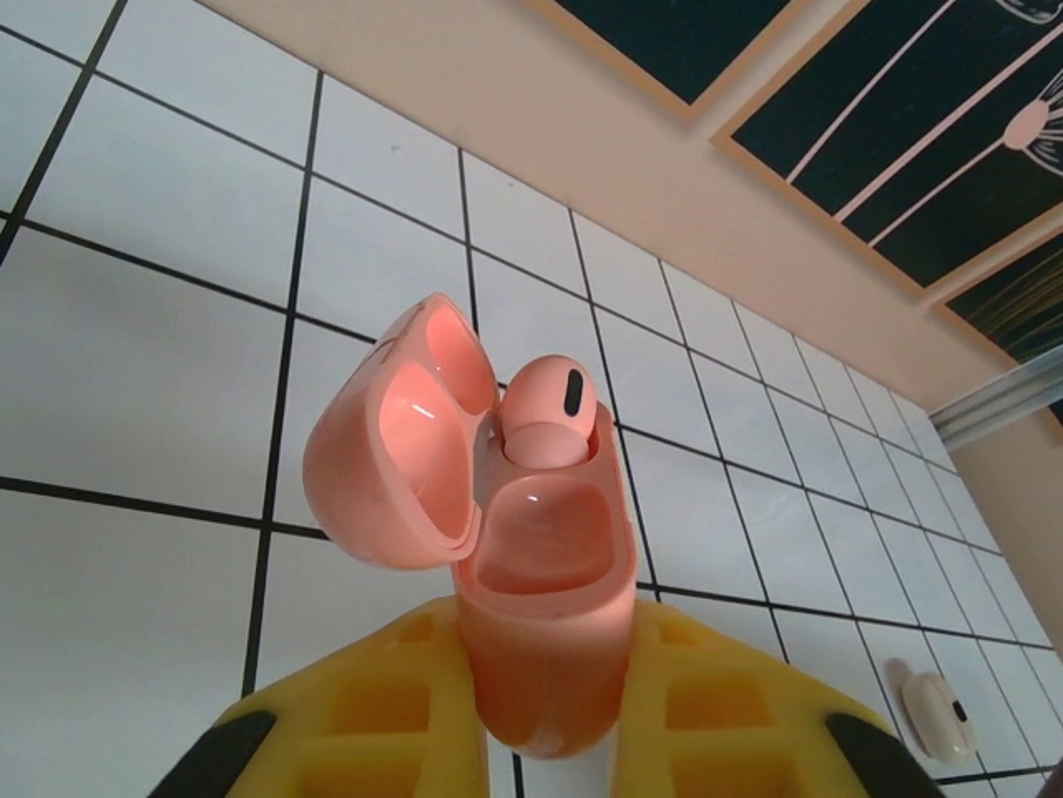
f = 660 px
Can you estimate how wide the earbud actually is? Give it in inches.
0.6 inches
The lid or the earbud: which one is nearer the camera?
The lid
Quick one: depth of the salmon-pink rounded charging case? Give it in inches.
3.2 inches
